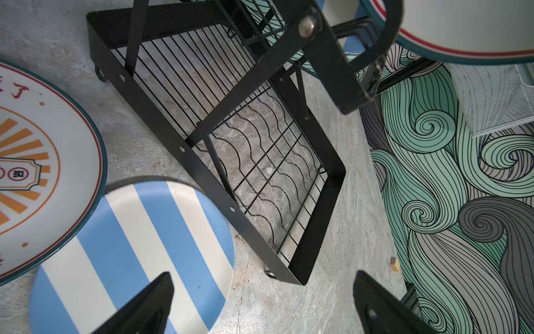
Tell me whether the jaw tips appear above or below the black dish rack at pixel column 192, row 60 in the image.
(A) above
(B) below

B

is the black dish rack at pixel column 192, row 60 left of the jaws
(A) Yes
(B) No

A

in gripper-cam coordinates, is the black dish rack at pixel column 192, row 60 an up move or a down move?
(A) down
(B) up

B

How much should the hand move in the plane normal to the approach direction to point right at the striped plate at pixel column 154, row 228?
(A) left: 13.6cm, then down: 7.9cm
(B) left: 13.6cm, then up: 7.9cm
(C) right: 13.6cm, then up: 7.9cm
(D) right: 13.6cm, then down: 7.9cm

A

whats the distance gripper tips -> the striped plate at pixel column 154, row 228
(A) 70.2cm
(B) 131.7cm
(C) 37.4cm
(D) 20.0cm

D

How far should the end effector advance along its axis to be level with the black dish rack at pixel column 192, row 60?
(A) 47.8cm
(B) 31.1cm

B

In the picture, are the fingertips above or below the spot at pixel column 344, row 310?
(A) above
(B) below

A

